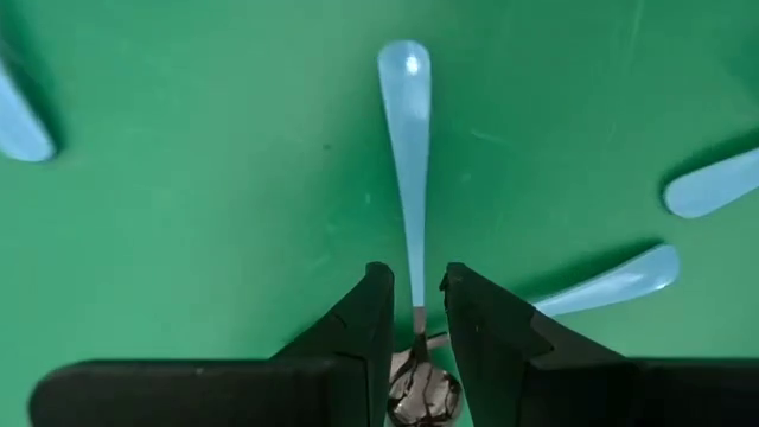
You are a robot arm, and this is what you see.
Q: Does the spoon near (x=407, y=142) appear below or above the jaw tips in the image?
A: above
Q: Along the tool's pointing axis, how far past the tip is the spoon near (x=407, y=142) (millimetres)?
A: about 35 mm
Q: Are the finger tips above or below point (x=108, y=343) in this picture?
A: above
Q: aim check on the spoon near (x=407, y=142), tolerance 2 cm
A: no
